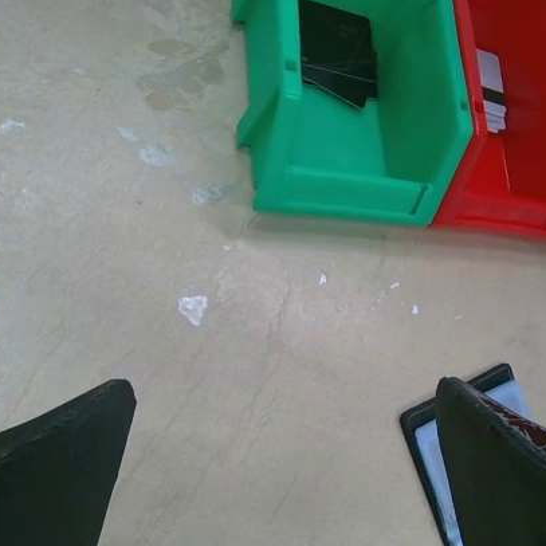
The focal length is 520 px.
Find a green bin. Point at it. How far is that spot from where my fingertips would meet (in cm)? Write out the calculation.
Where the fingertips would meet: at (282, 391), depth ≈ 14.8 cm
Green bin: at (380, 161), depth ≈ 36.9 cm
Forward = object depth - fingertip depth = 36.9 - 14.8 = 22.1 cm
Right of the fingertips ≈ 5.7 cm
Down from the fingertips ≈ -12.5 cm
Straight-line distance = sqrt(forward^2 + right^2 + down^2) = sqrt(22.1^2 + 5.7^2 + (-12.5)^2) = 26.0 cm
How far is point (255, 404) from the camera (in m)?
0.294
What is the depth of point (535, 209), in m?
0.363
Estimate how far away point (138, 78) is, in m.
0.305
